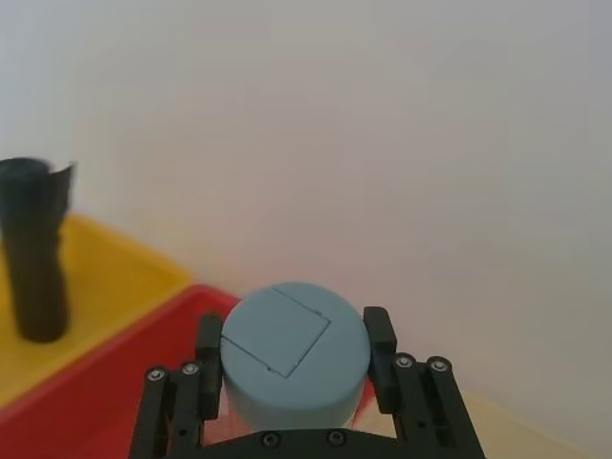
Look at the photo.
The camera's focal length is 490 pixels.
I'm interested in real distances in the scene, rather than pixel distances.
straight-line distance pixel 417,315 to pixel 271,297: 26.1 centimeters
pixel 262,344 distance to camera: 15.7 centimeters
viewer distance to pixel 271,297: 16.9 centimeters
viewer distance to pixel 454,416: 13.6 centimeters
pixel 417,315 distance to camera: 40.5 centimeters
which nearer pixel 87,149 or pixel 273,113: Pixel 273,113
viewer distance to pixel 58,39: 52.0 centimeters
